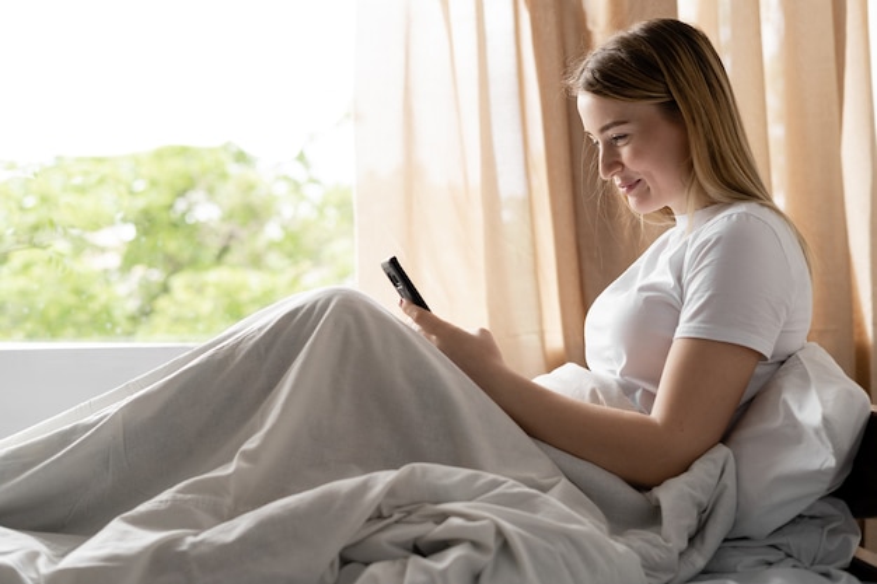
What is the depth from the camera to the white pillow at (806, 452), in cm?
132.6
